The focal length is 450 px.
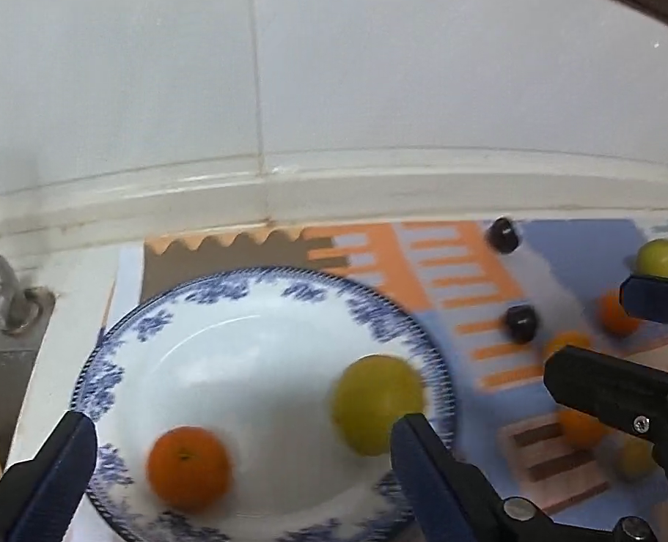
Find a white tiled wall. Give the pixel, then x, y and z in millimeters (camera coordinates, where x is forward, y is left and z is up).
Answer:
(395,80), at (360, -58, 162)

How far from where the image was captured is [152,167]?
0.35m

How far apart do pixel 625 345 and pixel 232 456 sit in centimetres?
29.9

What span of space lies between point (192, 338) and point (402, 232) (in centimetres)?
20.4

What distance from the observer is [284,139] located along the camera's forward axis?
1.214ft

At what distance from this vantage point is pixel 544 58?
37.2 centimetres

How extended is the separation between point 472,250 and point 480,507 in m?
0.32

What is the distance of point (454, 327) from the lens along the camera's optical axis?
0.30 meters

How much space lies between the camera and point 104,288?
31.5 centimetres

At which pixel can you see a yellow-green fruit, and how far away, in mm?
(376,403), 200 mm

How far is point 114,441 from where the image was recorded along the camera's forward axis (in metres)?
0.20

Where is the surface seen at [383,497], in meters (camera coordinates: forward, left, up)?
(0.192, -0.027, -0.105)

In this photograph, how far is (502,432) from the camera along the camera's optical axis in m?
0.24

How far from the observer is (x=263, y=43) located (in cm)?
31.6

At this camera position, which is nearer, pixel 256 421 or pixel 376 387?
pixel 376 387

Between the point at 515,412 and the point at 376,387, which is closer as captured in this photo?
the point at 376,387

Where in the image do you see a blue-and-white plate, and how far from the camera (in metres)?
[176,308], 0.287 metres

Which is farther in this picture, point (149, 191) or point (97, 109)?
point (149, 191)

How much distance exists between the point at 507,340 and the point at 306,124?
23.3 cm

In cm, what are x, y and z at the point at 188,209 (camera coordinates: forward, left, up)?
(37.0, 12.3, 5.4)
